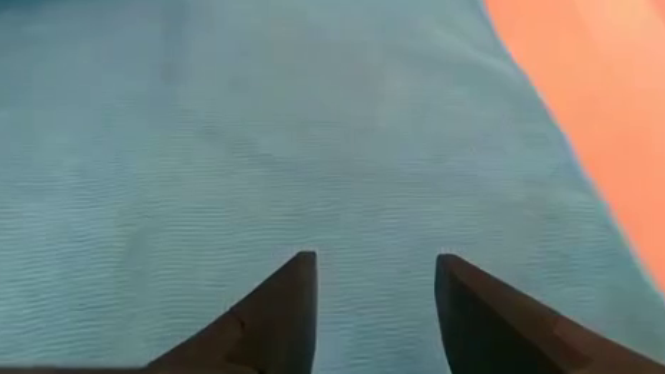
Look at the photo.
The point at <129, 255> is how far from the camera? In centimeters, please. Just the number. 13.1
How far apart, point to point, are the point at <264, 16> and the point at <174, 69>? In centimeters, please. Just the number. 5.3
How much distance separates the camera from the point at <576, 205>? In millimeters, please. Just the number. 161
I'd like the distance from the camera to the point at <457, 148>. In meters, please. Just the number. 0.172
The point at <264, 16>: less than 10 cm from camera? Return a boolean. False
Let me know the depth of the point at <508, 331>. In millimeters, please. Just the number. 73
